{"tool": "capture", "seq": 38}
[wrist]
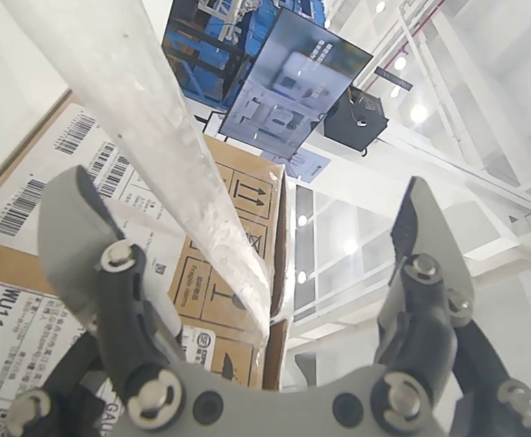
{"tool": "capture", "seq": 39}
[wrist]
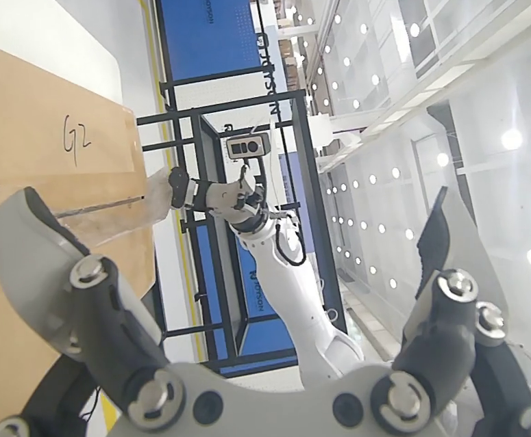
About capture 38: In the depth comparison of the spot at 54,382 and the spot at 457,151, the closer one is the spot at 54,382.
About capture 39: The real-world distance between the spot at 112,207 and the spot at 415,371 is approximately 34.5cm.
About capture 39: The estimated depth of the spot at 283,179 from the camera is 334.2cm.
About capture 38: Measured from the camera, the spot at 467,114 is 472.9cm away.
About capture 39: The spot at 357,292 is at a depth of 670.4cm.
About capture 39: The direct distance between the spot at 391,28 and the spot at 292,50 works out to 165.0cm.
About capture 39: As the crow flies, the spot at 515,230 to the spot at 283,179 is 339.1cm.
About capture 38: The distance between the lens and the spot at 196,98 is 353.0cm.
